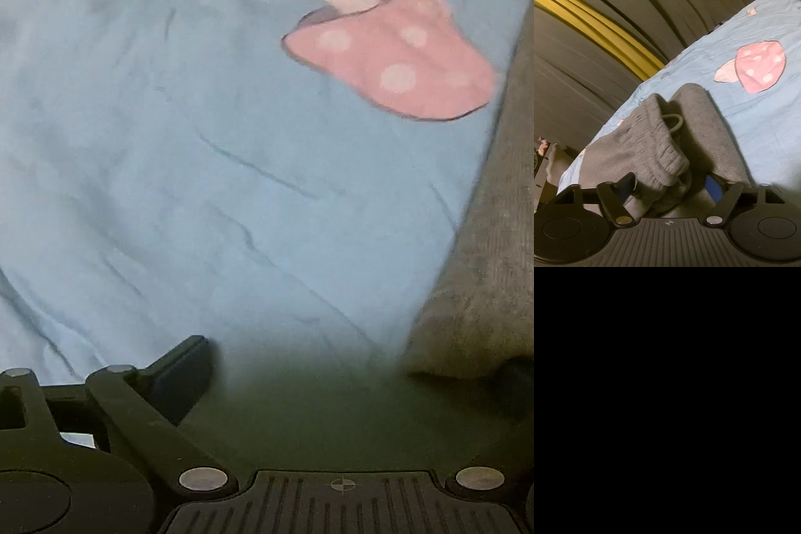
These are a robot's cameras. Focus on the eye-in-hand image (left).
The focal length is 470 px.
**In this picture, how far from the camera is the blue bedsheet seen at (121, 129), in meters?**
approximately 0.205 meters

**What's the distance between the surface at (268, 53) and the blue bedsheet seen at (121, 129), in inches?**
approximately 3.2 inches

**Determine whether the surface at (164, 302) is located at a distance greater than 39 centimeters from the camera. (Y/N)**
N

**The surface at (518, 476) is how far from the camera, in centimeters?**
approximately 5.9 centimeters

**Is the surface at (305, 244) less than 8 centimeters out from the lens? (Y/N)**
N

